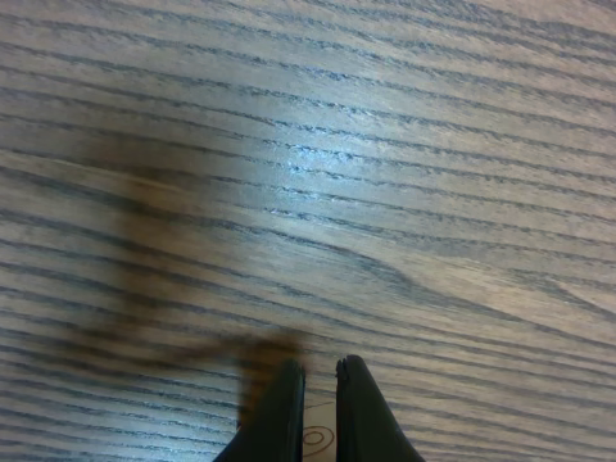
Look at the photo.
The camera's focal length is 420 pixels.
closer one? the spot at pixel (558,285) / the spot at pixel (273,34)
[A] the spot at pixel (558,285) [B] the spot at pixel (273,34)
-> B
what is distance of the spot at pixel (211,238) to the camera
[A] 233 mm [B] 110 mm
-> B
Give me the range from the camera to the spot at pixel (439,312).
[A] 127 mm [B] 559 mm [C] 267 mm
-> A
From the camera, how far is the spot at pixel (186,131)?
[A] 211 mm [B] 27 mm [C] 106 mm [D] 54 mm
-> C
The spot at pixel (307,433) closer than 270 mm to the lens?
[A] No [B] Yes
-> B
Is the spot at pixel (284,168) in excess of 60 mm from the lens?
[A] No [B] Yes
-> B
